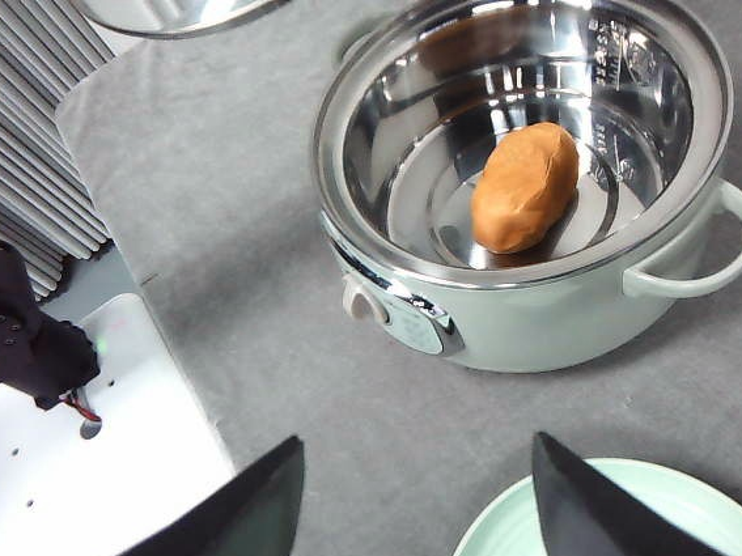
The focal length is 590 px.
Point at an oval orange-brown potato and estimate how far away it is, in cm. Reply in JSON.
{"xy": [525, 189], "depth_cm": 35.6}
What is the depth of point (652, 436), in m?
0.37
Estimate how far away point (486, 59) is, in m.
0.42
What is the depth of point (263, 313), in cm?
48.4
